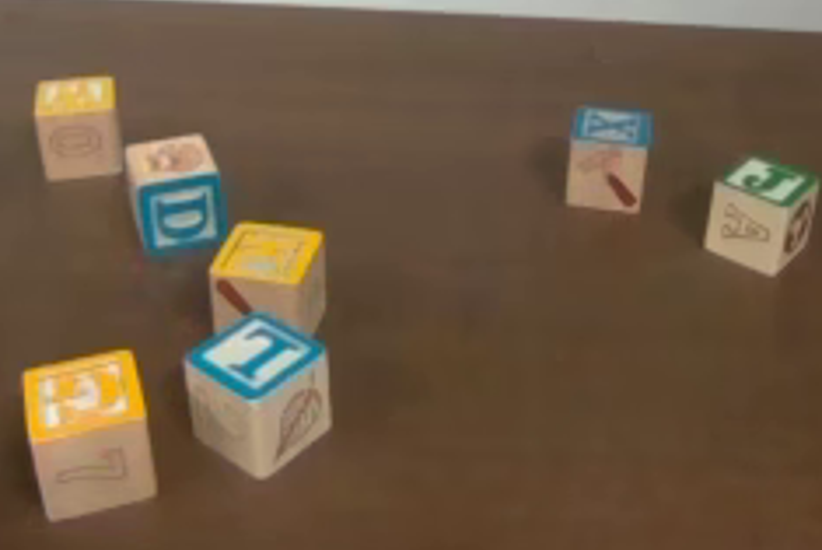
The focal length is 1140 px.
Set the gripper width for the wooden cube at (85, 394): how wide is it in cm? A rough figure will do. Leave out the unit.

3

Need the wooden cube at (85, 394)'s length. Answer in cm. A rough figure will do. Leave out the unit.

4

